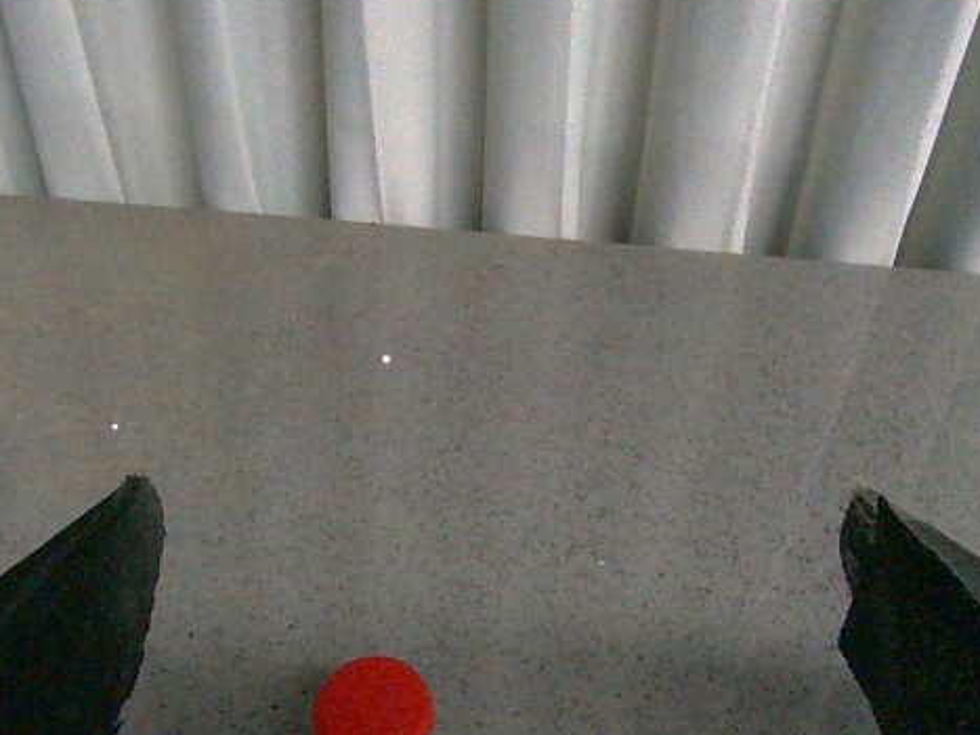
What is the red button at (376, 715)'s position relative to the fingertips, in the tool frame (metres)?
Answer:
0.022 m left, then 0.166 m down, then 0.090 m forward
